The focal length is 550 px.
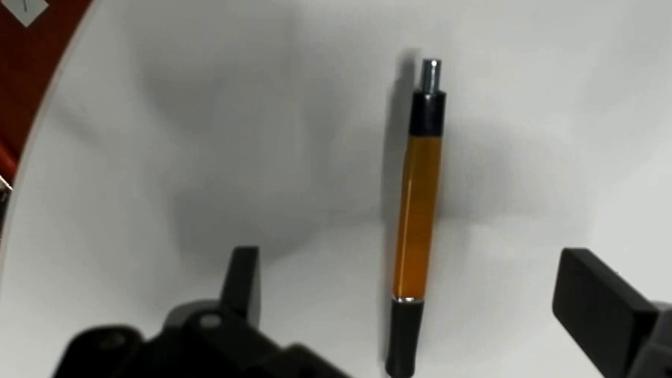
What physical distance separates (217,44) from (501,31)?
0.301ft

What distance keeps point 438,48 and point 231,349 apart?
12.3cm

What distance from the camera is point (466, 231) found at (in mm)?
205

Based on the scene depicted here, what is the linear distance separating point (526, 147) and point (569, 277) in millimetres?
57

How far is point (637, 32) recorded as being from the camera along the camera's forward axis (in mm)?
187

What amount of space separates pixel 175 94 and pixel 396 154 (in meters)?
0.08

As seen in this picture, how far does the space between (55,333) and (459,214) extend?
157 mm

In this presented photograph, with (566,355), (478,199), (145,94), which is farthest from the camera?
(566,355)

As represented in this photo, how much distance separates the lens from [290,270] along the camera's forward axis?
0.20 meters

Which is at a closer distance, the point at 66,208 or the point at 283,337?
the point at 66,208

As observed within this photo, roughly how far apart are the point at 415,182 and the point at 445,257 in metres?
0.04

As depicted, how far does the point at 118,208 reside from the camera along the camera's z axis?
0.19m

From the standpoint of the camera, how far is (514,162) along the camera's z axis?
0.20 metres

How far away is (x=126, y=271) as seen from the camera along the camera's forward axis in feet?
0.64

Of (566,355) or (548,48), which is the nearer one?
(548,48)

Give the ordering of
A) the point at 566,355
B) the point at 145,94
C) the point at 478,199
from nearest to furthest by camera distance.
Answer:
the point at 145,94
the point at 478,199
the point at 566,355

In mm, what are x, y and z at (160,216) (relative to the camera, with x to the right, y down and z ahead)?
(-62, 10, 191)

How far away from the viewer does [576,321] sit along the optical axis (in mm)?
151

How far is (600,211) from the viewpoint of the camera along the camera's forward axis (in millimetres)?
208

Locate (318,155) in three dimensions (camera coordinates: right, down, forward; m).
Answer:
(-0.006, -0.011, 0.190)

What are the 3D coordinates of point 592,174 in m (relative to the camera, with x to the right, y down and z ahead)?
(0.091, -0.005, 0.203)

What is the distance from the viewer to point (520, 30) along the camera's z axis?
183mm

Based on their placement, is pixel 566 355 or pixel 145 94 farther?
pixel 566 355
